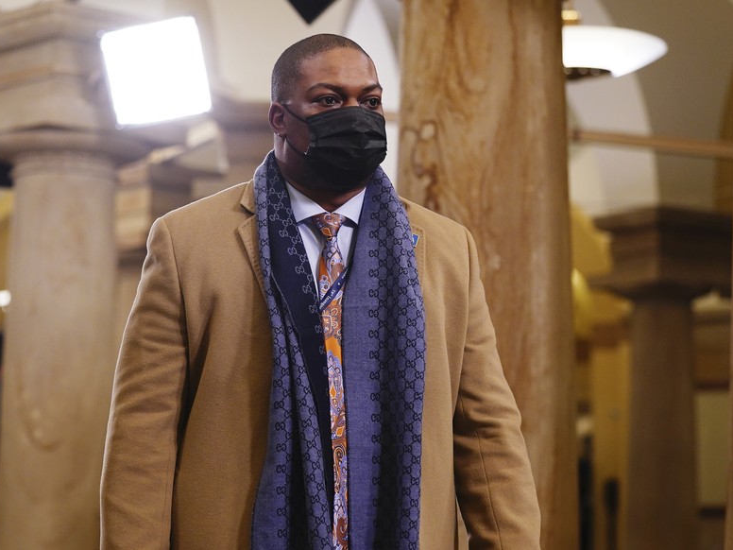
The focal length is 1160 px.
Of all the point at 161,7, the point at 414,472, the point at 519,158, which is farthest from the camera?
the point at 161,7

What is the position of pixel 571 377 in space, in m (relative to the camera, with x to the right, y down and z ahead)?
(0.64, 0.32, 3.61)

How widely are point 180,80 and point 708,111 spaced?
5038 mm

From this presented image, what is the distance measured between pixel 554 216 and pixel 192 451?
1582 mm

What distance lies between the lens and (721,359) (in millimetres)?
13800

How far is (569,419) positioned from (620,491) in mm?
11401

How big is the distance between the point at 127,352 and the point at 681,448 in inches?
294

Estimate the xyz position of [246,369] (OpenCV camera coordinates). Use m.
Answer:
(-0.25, 0.20, 2.38)

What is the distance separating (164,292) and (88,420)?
3779 millimetres

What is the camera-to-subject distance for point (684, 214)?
9168mm

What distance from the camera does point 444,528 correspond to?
2.45 meters

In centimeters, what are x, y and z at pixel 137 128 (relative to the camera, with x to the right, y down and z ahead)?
(-121, -77, 609)

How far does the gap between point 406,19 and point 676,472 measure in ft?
20.6

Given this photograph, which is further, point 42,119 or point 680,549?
point 680,549

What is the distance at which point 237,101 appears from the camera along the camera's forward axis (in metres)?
7.92

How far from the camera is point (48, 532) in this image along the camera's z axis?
5.85 metres

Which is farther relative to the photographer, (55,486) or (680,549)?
(680,549)

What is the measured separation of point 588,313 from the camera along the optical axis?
1633 cm

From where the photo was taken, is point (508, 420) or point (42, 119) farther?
point (42, 119)

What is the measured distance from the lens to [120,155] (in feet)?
20.4

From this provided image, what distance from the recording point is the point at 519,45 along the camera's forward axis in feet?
11.6

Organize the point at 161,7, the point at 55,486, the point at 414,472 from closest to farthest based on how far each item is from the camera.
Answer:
1. the point at 414,472
2. the point at 55,486
3. the point at 161,7

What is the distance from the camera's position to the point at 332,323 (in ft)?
7.79
